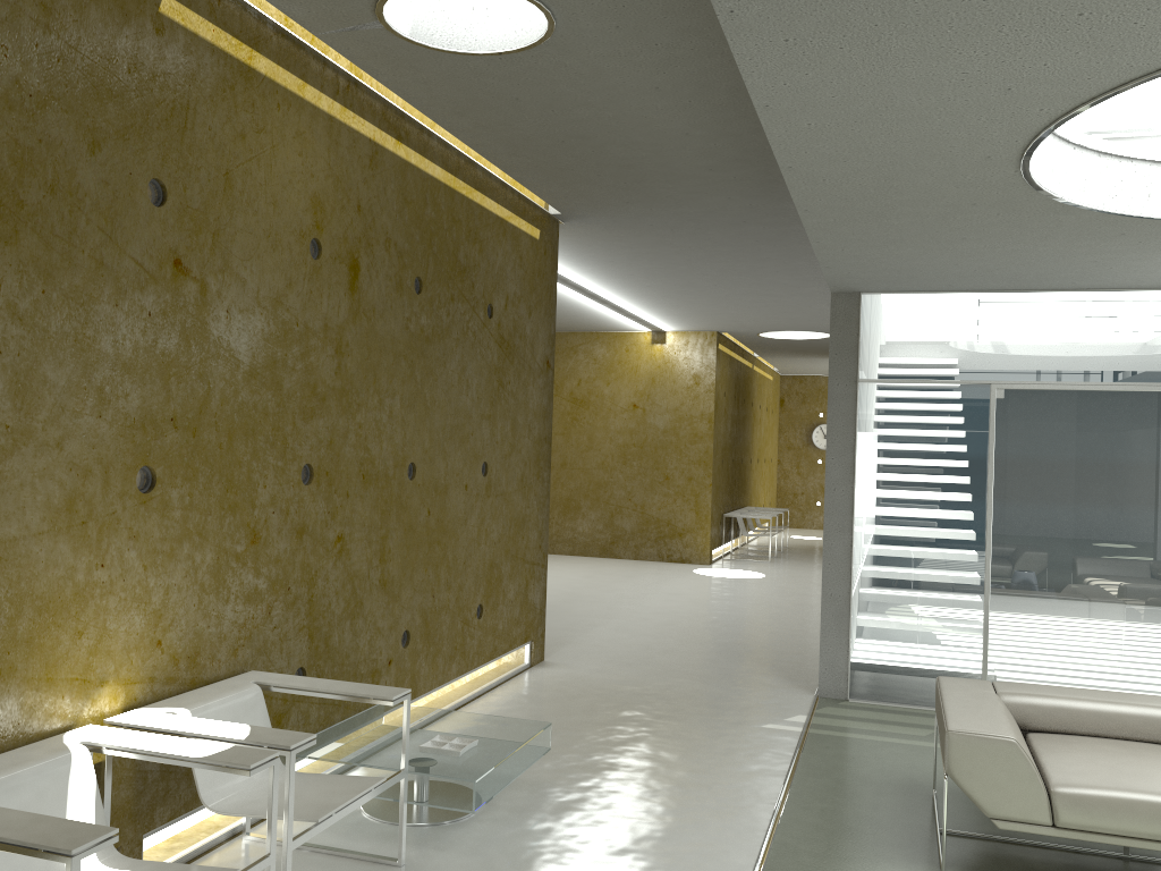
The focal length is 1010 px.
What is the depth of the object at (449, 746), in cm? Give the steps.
Edge pixels: (420, 747), (478, 739)
True span ≈ 25.1 cm
Apparent span = √((478 - 420)² + (747 - 739)²) = 59 px
Distance from the camera = focal length × true span / apparent span = 1010 × 25.1 / 59 = 429.7 cm
